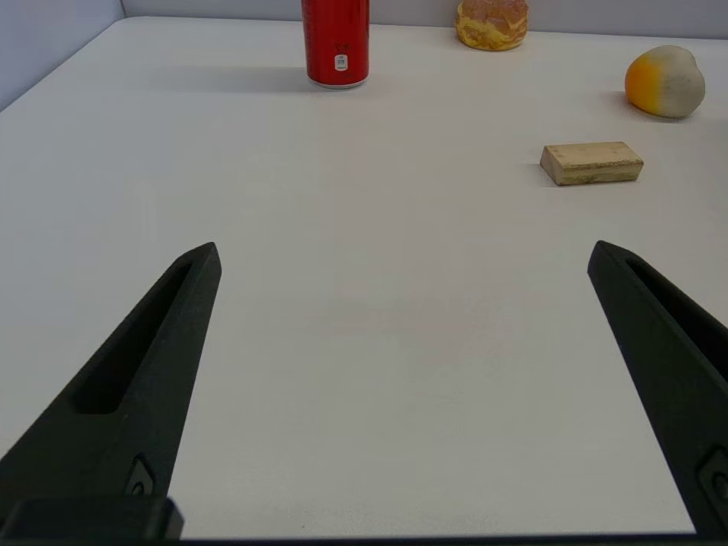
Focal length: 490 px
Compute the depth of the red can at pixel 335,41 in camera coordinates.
About 41.3 centimeters.
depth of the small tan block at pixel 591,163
It's roughly 32.9 centimeters from the lens.
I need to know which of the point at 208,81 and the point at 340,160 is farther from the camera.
The point at 208,81 is deeper.
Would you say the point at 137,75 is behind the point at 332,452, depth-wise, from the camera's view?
Yes.
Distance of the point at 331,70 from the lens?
Its depth is about 43.1 centimeters.
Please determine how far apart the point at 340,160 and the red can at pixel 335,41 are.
Around 12.7 centimeters, point to point.
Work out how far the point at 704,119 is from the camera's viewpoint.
Roughly 41.9 centimeters from the viewpoint.
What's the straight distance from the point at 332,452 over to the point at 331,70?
Looks like 34.6 centimeters.
